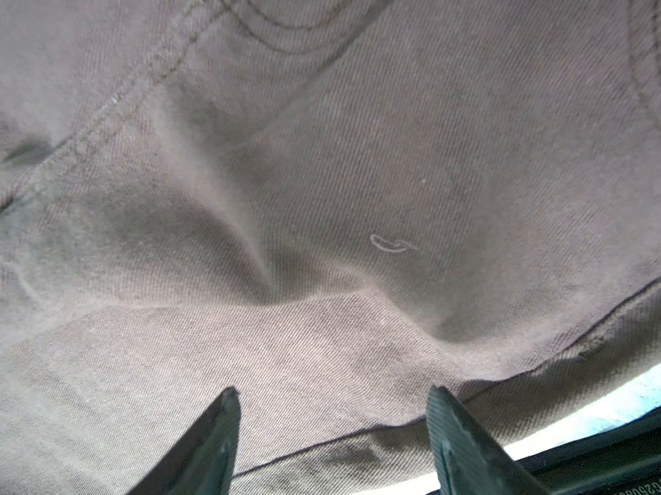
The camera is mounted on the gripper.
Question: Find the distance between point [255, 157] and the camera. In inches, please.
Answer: Looking through the camera, point [255, 157] is about 4.6 inches away.

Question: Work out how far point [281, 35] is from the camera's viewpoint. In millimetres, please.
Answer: The range from the camera to point [281, 35] is 102 millimetres.

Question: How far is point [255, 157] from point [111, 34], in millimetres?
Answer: The straight-line distance between point [255, 157] and point [111, 34] is 70 millimetres.

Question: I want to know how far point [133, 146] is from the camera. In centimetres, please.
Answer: Point [133, 146] appears at a camera distance of 11.9 centimetres.

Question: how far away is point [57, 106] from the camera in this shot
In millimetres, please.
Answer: The distance from the camera to point [57, 106] is 118 millimetres.

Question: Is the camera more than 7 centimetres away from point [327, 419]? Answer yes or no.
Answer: Yes

